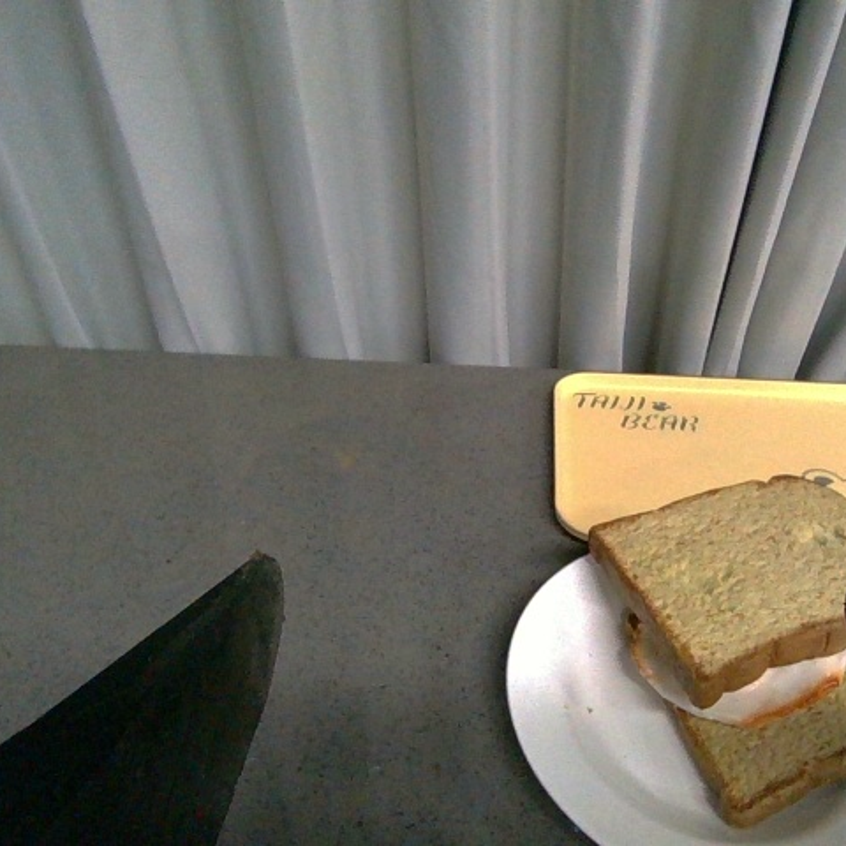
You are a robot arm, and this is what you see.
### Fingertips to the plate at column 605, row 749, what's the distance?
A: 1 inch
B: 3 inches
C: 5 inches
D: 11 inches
D

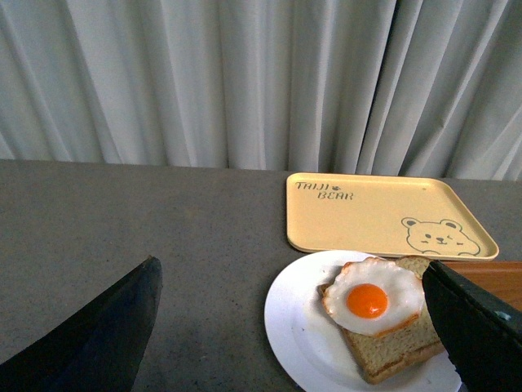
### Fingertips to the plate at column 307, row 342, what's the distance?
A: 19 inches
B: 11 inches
B

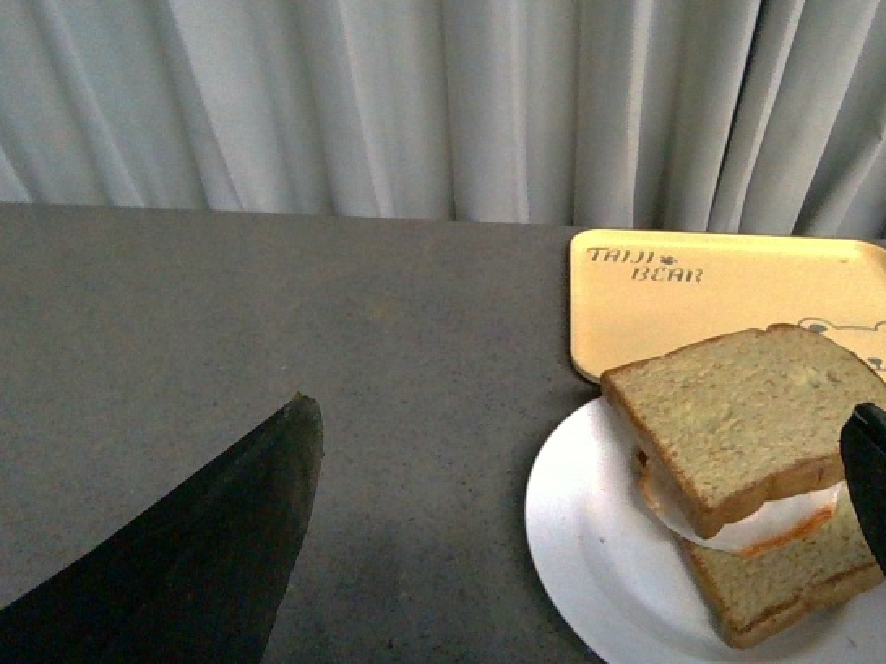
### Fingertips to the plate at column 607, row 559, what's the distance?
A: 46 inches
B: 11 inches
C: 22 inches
B

